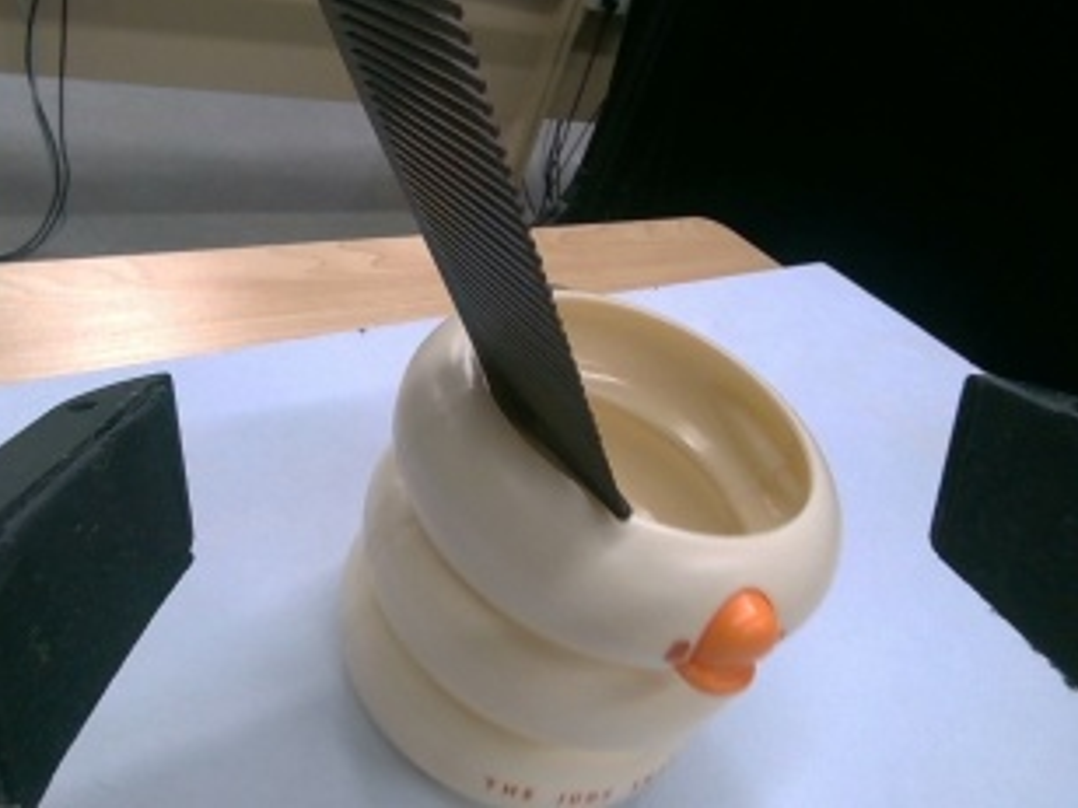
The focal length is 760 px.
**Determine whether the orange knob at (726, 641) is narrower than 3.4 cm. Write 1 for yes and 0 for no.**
1

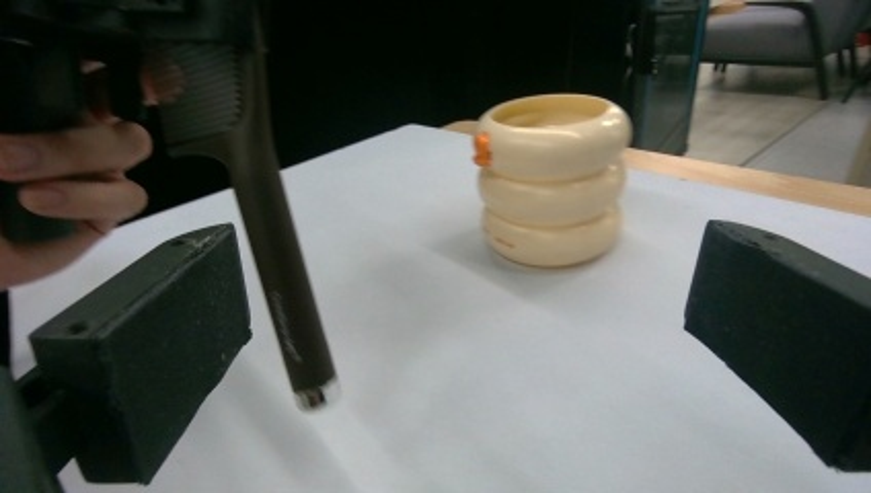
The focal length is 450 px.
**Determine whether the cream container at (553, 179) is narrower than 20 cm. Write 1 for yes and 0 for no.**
1

